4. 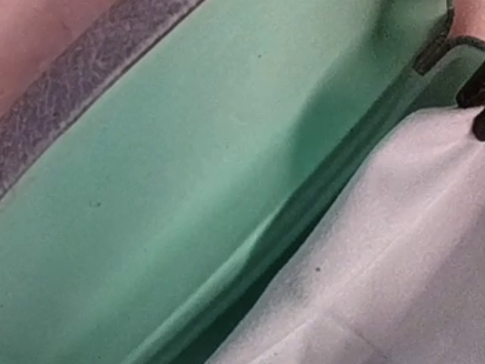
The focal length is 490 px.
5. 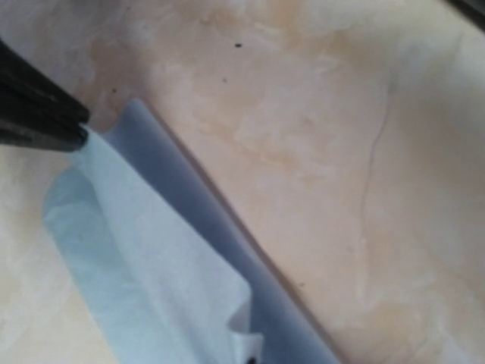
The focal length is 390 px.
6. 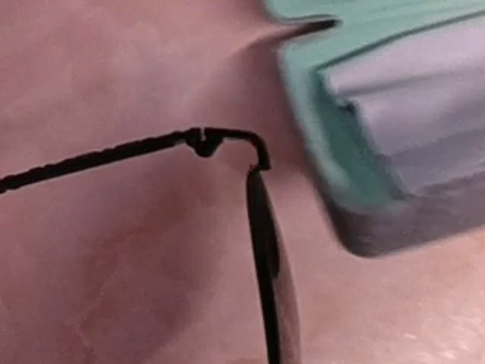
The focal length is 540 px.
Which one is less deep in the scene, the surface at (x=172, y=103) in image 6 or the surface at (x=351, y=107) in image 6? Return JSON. {"value": "surface at (x=351, y=107) in image 6"}
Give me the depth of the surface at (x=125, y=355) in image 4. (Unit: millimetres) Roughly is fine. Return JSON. {"value_mm": 117}
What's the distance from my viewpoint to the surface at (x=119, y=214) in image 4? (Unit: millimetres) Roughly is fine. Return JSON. {"value_mm": 99}
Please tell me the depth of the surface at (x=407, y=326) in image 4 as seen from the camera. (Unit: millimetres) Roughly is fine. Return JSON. {"value_mm": 106}
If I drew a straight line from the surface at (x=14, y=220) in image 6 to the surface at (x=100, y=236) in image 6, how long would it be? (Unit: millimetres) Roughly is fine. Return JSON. {"value_mm": 28}
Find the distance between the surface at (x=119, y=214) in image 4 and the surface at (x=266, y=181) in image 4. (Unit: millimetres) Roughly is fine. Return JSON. {"value_mm": 39}
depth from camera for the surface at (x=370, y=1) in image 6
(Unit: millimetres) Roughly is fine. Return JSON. {"value_mm": 138}
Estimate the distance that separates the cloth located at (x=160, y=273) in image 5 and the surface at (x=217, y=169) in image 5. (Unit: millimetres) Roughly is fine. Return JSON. {"value_mm": 42}
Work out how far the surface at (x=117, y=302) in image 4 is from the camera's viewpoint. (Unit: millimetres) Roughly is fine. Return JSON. {"value_mm": 111}
